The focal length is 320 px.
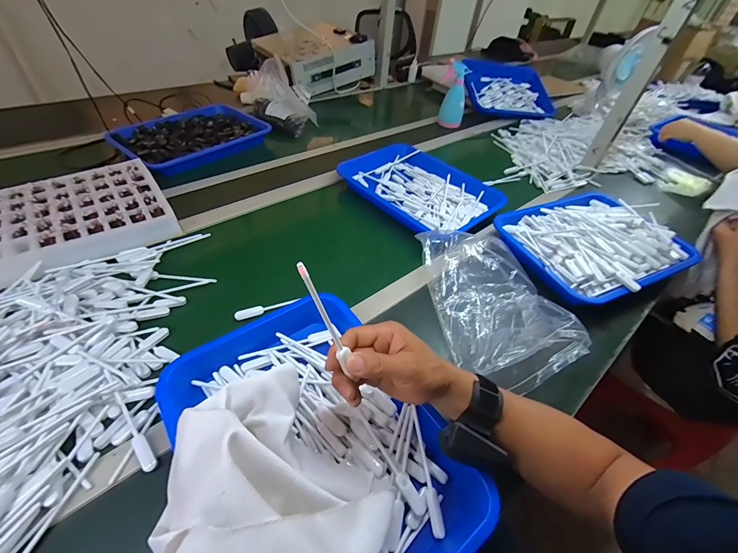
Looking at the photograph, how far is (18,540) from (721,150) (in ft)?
5.528

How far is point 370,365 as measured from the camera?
312mm

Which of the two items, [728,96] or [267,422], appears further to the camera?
[728,96]

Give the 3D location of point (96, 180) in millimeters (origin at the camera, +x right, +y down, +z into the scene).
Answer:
(-566, -199, 668)

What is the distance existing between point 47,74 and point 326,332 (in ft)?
6.746

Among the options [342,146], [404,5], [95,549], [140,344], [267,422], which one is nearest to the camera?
[267,422]

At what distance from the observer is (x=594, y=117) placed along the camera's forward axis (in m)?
1.214

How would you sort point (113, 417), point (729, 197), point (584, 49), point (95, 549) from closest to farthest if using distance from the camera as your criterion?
point (95, 549)
point (113, 417)
point (729, 197)
point (584, 49)

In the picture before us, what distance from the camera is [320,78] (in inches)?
45.90

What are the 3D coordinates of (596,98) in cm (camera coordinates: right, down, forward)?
(90.6, -71.2, 128.4)

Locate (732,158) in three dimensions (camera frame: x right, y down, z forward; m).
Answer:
(1.080, -0.351, 0.957)

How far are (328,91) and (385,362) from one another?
48.31 inches

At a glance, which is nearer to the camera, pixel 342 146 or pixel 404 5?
pixel 342 146

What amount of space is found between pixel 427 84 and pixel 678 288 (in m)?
1.187

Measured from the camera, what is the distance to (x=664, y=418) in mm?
887

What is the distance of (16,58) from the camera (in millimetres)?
1445

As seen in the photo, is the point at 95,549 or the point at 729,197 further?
the point at 729,197

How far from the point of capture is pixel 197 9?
67.50 inches

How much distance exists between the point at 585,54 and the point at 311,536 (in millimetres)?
2668

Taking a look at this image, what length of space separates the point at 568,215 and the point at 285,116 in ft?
2.761

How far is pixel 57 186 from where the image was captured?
2.139 ft

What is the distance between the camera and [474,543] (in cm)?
31.5

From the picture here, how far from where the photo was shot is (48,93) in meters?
1.557
